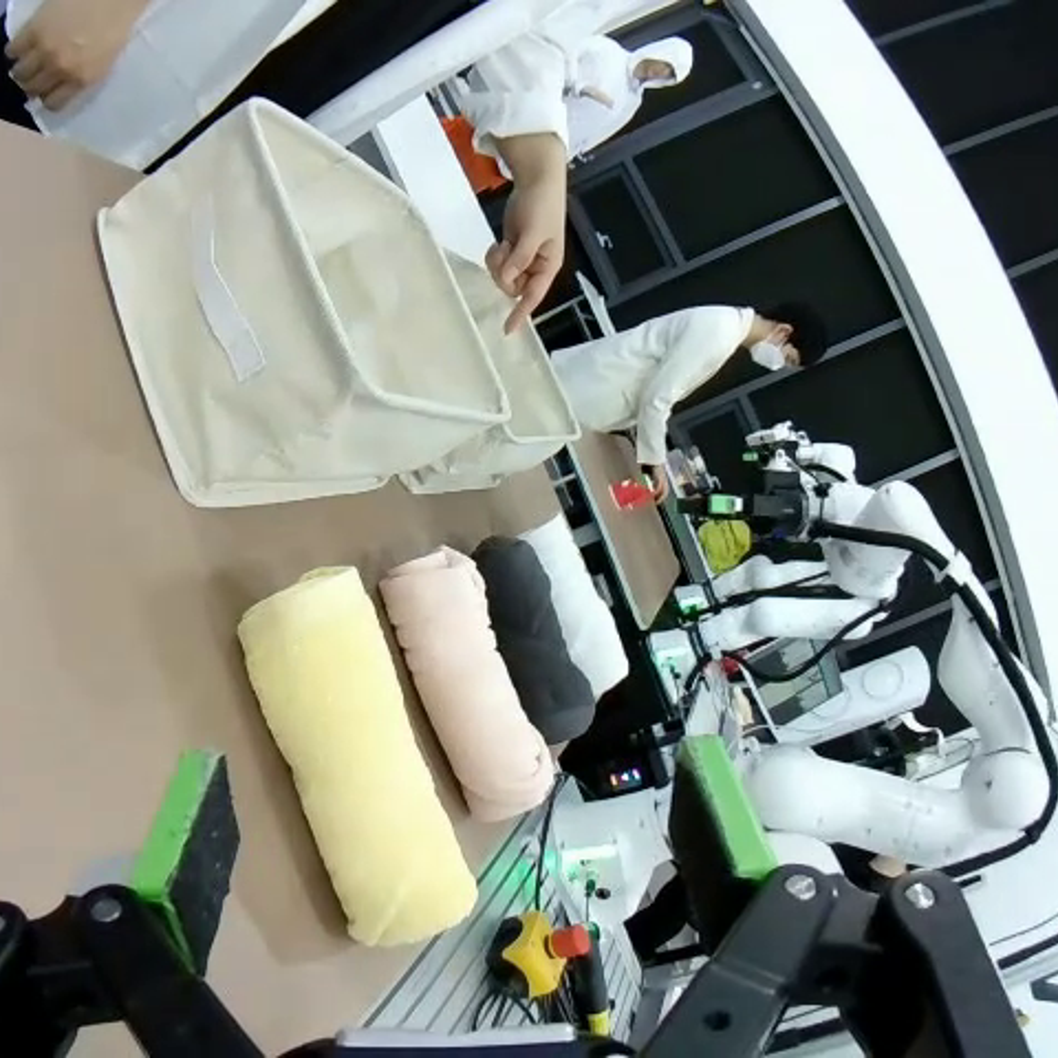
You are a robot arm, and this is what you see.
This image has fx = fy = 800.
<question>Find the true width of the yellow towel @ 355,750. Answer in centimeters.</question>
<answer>~7.4 centimeters</answer>
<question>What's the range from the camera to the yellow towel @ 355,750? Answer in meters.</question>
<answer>~0.424 meters</answer>
